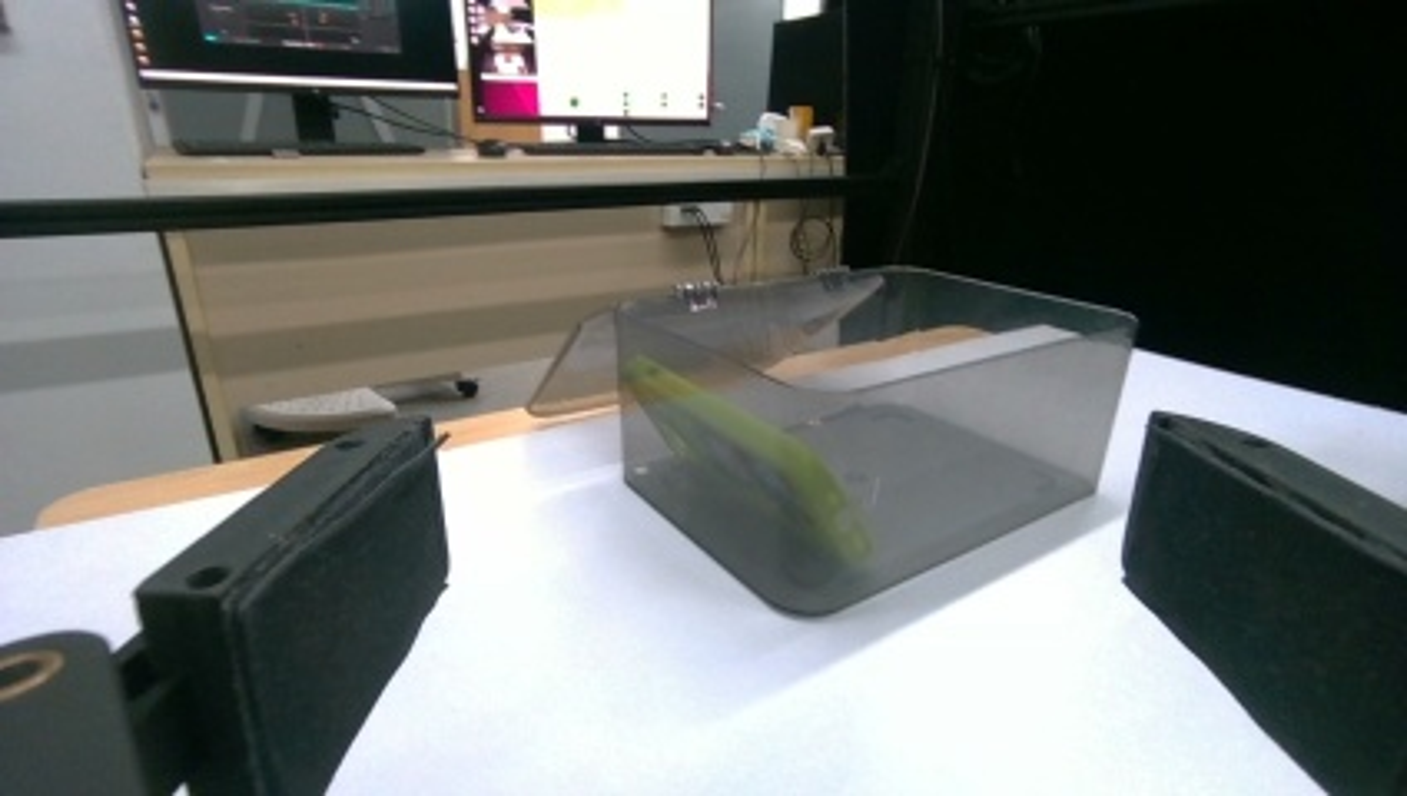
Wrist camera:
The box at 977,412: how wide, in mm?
257 mm
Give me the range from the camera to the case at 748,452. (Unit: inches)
11.2 in
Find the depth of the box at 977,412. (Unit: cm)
30.2 cm
